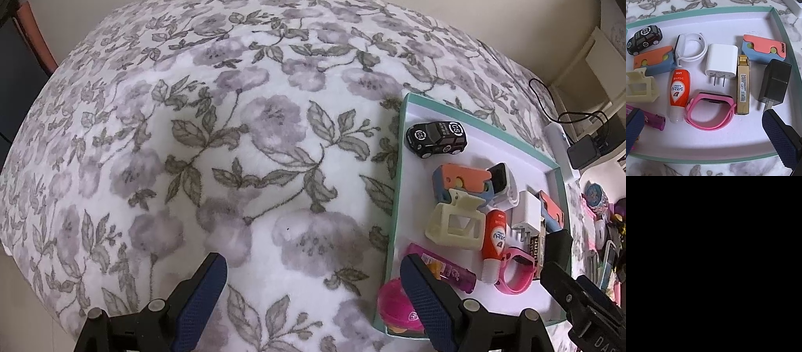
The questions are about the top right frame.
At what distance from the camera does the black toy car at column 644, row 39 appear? Roughly 23.2 centimetres.
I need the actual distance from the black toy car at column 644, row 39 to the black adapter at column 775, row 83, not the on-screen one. Roughly 21.6 centimetres.
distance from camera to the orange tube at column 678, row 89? Roughly 18.8 centimetres.
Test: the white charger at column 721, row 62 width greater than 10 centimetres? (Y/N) N.
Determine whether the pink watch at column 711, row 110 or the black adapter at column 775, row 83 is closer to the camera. The black adapter.
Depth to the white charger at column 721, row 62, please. Roughly 18.9 centimetres.
